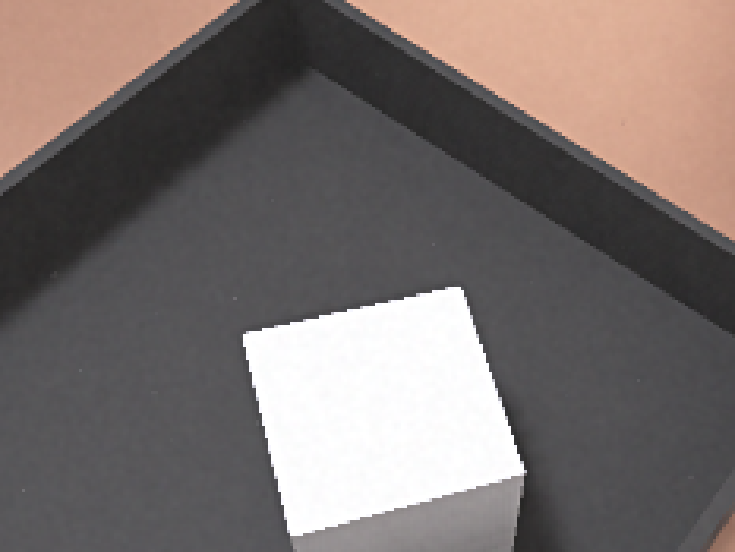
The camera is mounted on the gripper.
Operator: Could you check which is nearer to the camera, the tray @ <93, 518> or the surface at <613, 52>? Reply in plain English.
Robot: Weighing the tray @ <93, 518> against the surface at <613, 52> for camera distance, the nearer is the tray @ <93, 518>.
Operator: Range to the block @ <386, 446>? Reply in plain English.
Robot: The distance from the camera to the block @ <386, 446> is 224mm.
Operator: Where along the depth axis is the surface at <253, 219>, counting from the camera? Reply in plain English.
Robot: Relative to the camera, the surface at <253, 219> sits at a depth of 309mm.
